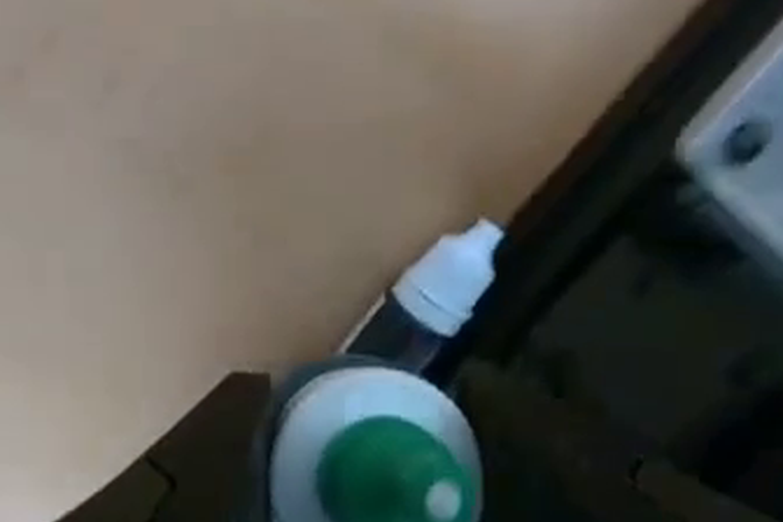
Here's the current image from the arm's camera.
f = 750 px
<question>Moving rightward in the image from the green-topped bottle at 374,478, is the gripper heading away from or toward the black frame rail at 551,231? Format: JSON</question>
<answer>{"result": "toward"}</answer>
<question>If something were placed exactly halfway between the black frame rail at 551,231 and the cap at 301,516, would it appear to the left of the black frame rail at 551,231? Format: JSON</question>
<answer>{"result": "yes"}</answer>
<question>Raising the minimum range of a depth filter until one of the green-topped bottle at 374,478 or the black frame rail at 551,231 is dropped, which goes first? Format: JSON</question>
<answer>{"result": "the green-topped bottle"}</answer>
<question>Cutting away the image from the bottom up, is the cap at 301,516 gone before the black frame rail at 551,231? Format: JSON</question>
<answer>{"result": "yes"}</answer>
